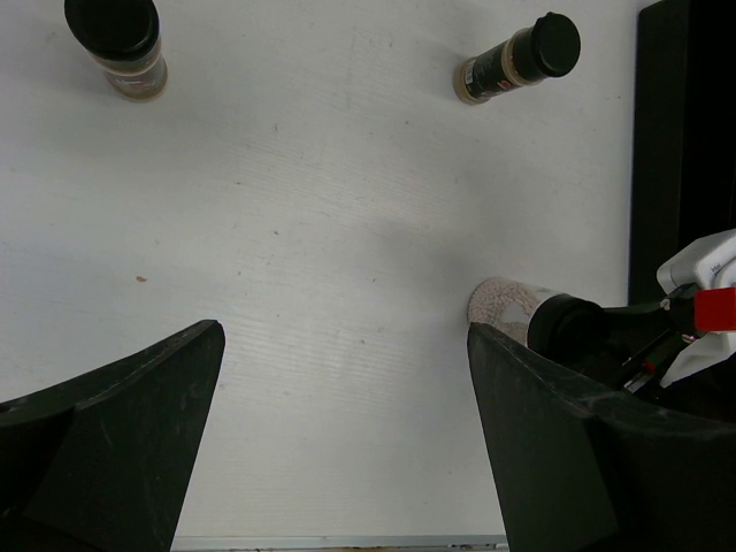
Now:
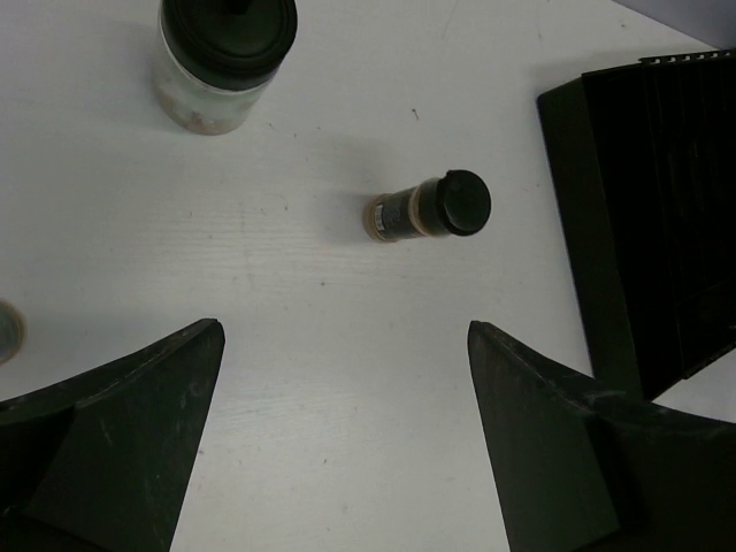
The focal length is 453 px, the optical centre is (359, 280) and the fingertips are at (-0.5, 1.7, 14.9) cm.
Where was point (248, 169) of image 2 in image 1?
[367, 0]
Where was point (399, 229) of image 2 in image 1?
[488, 81]
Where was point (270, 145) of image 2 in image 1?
out of view
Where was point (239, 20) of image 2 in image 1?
out of view
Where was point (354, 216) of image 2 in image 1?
[447, 71]
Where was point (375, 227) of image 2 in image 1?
[464, 82]
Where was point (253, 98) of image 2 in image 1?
out of view
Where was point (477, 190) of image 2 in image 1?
[570, 32]
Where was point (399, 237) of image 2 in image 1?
[487, 92]
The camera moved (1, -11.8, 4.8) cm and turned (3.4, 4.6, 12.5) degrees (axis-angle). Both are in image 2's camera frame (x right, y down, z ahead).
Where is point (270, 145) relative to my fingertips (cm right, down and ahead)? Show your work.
Match in image 1: out of view, so can't triangulate
Depth by eye ≈ 32.9 cm
Right of the camera = (x − centre x) × depth / focal length = (270 − 359) × 32.9 / 453 = -6.5 cm
Down from the camera = (y − centre y) × depth / focal length = (145 − 280) × 32.9 / 453 = -9.8 cm
Offset = (right, down, depth) − fingertips = (-6.5, -9.8, 32.9) − (-0.5, 1.7, 14.9) = (-6.0, -11.5, 18.0) cm
Between the fingers? no
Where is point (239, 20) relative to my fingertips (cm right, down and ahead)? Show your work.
Match in image 1: out of view, so can't triangulate
Depth by eye ≈ 21.1 cm
Right of the camera ≈ -5.6 cm
Down from the camera ≈ -12.3 cm
Offset = (right, down, depth) − fingertips = (-5.6, -12.3, 21.1) − (-0.5, 1.7, 14.9) = (-5.1, -14.0, 6.2) cm
Between the fingers? no
